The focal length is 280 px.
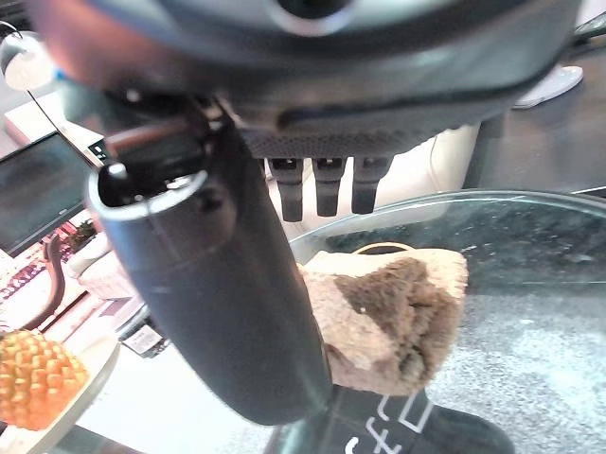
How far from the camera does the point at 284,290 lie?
70 millimetres

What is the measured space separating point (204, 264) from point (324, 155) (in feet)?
0.142

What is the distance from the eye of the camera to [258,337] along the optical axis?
6.9 cm

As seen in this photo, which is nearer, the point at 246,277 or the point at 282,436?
the point at 246,277

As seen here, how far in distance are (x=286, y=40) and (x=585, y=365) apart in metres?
0.166

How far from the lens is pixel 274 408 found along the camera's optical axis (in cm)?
8.3

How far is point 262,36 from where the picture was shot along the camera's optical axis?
0.041 metres

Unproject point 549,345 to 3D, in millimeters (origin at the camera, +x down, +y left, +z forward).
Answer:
(51, -114, 131)

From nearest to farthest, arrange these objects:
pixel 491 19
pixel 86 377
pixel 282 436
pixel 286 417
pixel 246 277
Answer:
pixel 491 19 < pixel 246 277 < pixel 286 417 < pixel 282 436 < pixel 86 377

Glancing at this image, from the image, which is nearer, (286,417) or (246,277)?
(246,277)

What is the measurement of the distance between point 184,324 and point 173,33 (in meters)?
0.054

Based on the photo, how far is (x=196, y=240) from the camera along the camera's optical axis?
0.053 m

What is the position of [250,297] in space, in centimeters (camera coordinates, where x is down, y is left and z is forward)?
(1.4, 1.2, 6.4)

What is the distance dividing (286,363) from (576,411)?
121mm

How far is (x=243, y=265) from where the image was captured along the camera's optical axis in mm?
60

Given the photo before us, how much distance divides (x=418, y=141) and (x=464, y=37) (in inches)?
1.08

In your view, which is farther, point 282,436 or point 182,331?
point 282,436

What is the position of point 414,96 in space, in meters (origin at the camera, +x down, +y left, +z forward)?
(-0.024, -0.020, 0.050)

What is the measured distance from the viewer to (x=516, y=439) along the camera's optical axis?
4.44 inches

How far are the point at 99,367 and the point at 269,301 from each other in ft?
1.270

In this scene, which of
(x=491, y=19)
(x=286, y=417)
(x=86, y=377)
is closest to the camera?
(x=491, y=19)

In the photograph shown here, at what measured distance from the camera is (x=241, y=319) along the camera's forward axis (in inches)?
2.56

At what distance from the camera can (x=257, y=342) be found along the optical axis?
0.070 metres
